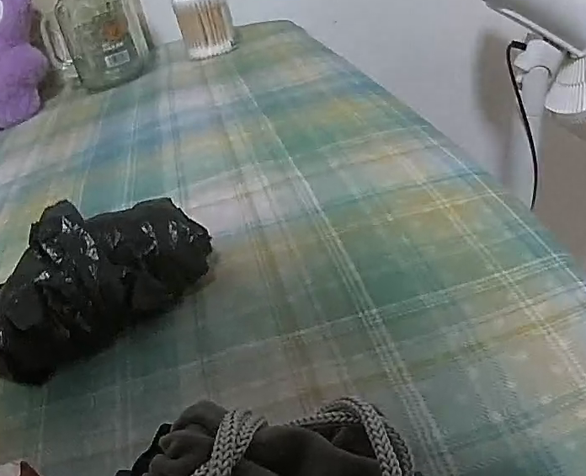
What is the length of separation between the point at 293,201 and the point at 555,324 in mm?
128

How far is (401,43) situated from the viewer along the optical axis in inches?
26.72

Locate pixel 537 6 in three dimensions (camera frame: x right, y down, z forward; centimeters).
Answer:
(26.7, -27.1, 49.3)

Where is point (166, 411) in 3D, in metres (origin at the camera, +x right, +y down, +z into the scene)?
(-0.040, 0.053, 0.151)

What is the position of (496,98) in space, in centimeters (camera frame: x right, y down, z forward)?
(31.3, -22.9, 75.1)

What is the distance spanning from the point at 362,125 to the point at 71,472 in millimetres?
235

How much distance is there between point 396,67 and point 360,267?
580 millimetres

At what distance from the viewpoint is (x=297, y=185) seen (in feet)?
0.819

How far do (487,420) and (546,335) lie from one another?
1.55 inches

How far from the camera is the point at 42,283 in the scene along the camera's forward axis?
16.8 cm

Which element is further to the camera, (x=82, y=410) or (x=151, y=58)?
(x=151, y=58)

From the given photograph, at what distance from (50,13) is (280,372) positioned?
0.588m

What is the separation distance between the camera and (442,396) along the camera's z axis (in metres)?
0.139

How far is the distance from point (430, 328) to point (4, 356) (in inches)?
5.88

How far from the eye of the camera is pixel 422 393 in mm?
141

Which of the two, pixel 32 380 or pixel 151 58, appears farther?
pixel 151 58

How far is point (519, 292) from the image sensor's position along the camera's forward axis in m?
0.167

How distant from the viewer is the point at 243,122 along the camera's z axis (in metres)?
0.335

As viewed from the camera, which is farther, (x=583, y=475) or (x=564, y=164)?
(x=564, y=164)

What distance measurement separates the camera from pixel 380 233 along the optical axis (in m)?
0.207

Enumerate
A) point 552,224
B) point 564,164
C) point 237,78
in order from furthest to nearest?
point 552,224
point 564,164
point 237,78

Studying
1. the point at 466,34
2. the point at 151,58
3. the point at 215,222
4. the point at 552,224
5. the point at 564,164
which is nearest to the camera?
the point at 215,222

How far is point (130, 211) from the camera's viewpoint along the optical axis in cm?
19.4
